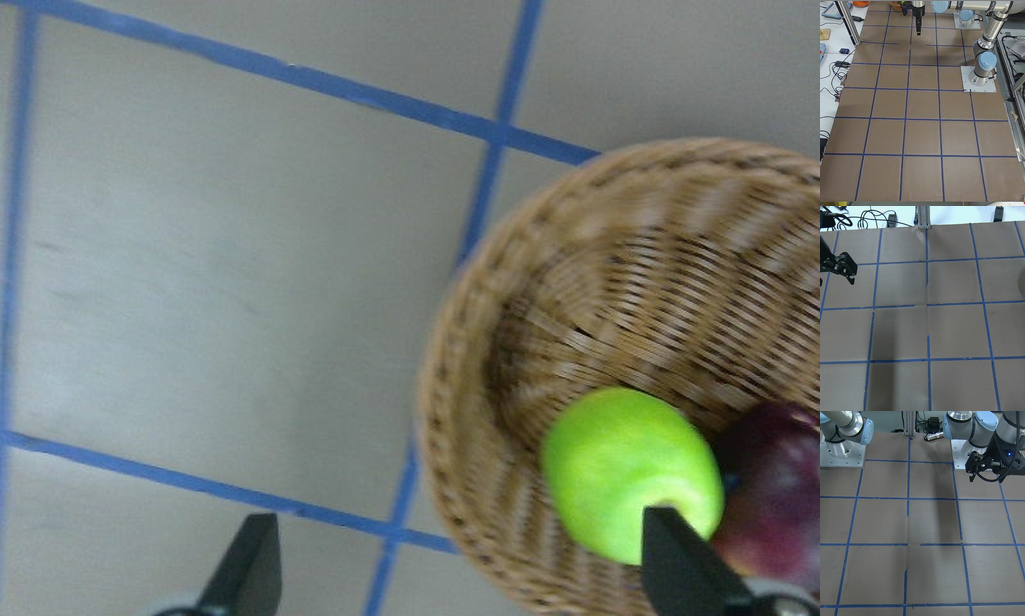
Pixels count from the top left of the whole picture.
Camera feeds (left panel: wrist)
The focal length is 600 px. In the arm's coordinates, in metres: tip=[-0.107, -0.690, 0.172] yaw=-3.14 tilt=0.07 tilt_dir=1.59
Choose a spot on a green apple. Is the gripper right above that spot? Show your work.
Green apple: pixel (628, 473)
Spot straight below the gripper: (439, 396)
Offset right in the image ≈ 0.087 m
Offset up in the image ≈ -0.040 m
Image right, in the arm's axes = (cos(yaw), sin(yaw)) = (cos(-3.14), sin(-3.14)) = (-1.000, -0.002)
Image up, in the arm's axes = (-sin(yaw), cos(yaw)) = (0.002, -1.000)
Move = offset right · image right + offset up · image up = 0.087 · (-1.000, -0.002) + (-0.040) · (0.002, -1.000) = (-0.087, 0.040) m
New position = tip + move = (-0.107, -0.690) + (-0.087, 0.040) = (-0.194, -0.650) m
Distance to move = √((-0.087)² + 0.040²) = 0.096 m
Lined up (within 0.02 m)? 0.096 ≥ 0.02, so no
